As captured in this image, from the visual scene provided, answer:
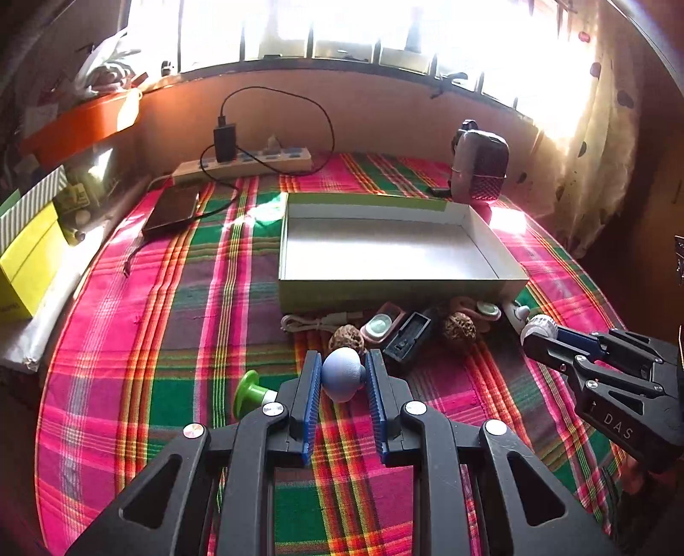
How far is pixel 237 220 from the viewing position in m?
0.300

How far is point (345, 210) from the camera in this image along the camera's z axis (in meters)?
0.307

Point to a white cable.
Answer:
(316,321)

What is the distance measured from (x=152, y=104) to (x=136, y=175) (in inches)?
6.43

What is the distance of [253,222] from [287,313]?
146 mm

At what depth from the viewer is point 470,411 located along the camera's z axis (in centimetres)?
16.1

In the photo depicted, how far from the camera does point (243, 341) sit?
0.612 feet

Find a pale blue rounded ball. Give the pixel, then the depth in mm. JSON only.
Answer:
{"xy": [342, 380], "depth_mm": 108}

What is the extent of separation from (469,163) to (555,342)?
322mm

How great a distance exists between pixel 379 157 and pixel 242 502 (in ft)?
2.019

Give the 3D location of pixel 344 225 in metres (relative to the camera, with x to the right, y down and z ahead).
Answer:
(0.004, -0.077, 0.303)

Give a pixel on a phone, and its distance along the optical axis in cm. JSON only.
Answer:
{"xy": [171, 210], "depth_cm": 29.4}

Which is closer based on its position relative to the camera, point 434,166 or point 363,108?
point 363,108

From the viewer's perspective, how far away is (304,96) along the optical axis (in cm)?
42.7

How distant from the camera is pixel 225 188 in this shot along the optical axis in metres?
0.370

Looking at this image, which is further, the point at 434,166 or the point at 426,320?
the point at 434,166

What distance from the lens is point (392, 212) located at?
1.032 feet

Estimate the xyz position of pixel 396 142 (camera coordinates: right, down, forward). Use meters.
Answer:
(0.127, -0.345, 0.534)

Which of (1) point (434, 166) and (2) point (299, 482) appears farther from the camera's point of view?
(1) point (434, 166)

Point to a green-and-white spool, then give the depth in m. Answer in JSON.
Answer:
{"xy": [250, 394], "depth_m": 0.133}

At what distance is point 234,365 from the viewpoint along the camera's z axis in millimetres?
172
